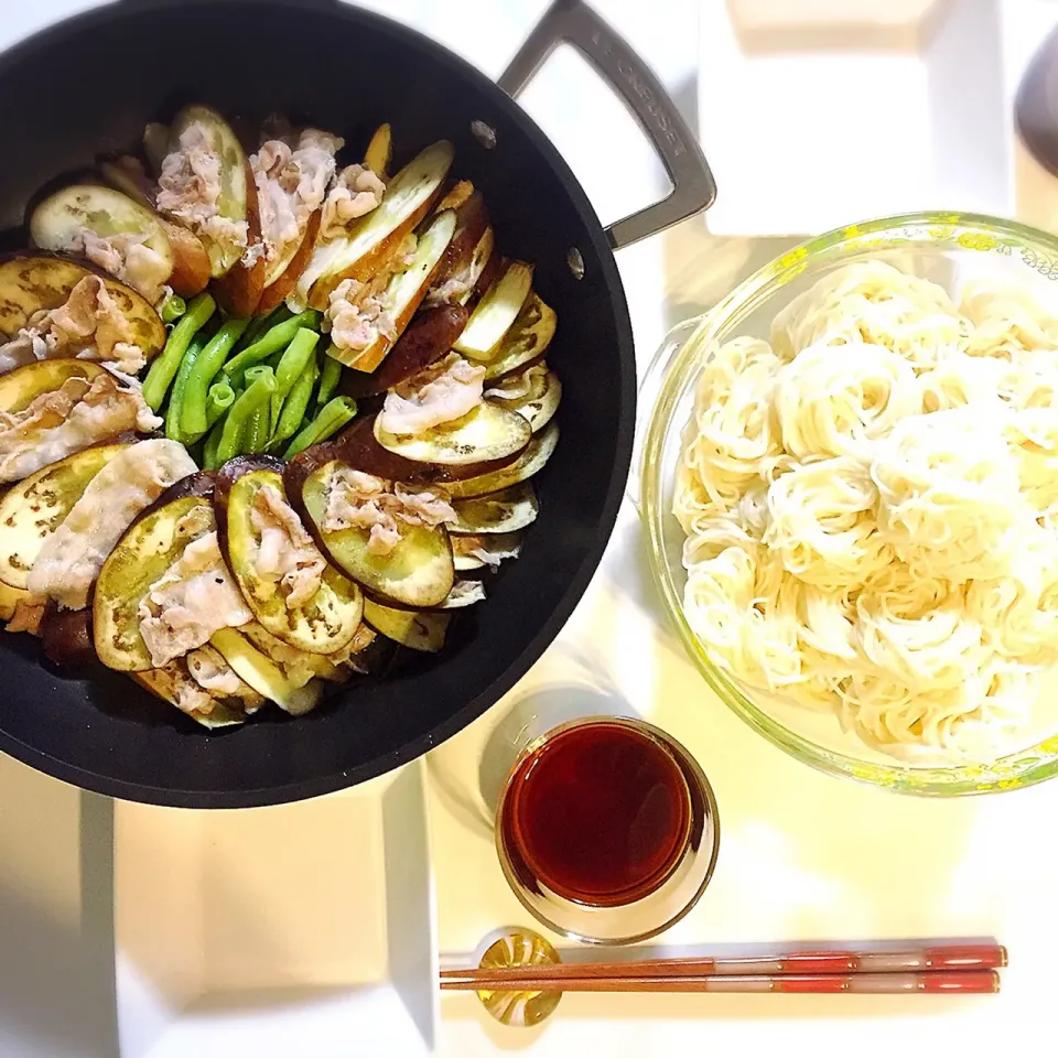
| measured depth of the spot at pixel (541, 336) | 605 mm |
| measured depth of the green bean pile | 595 mm |
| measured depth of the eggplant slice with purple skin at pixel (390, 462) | 580 mm |
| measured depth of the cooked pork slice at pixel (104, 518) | 579 mm |
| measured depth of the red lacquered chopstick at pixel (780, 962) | 632 mm |
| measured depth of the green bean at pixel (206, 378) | 594 mm |
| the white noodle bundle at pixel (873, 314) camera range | 582 mm |
